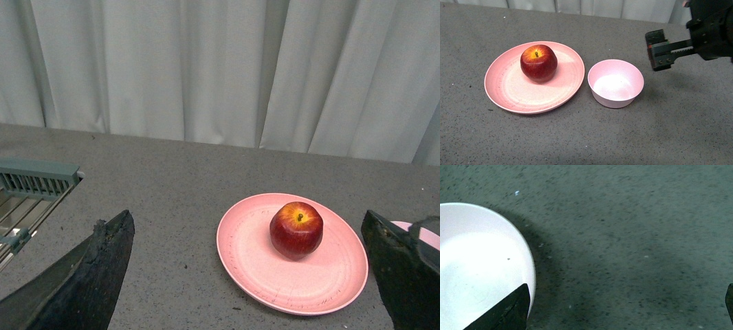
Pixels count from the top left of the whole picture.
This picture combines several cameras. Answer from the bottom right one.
Camera view: the bowl at pixel [462, 276] left or right of the gripper? Reply in plain English.
Answer: Left!
How far forward until the jaws are level with the bowl at pixel [462, 276]? Reply in plain English.
Answer: Approx. 8.6 cm.
